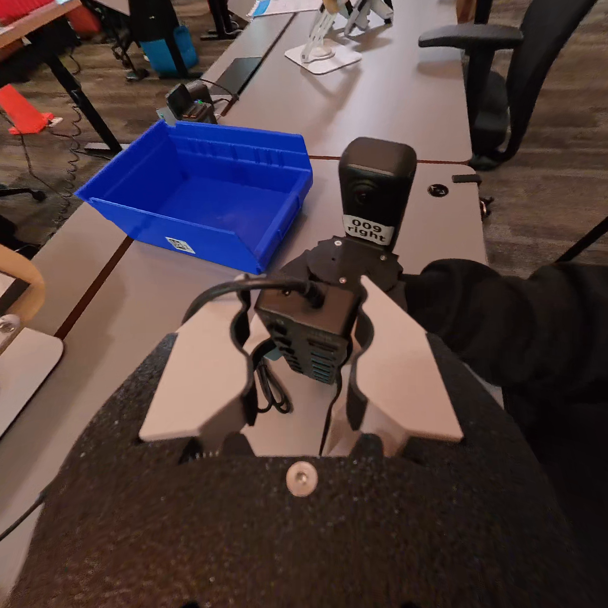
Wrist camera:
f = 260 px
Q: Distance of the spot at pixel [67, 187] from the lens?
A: 1.852 m
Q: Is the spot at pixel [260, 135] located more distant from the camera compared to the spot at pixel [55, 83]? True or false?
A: False
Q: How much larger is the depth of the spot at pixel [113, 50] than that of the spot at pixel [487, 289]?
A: 2.763 m
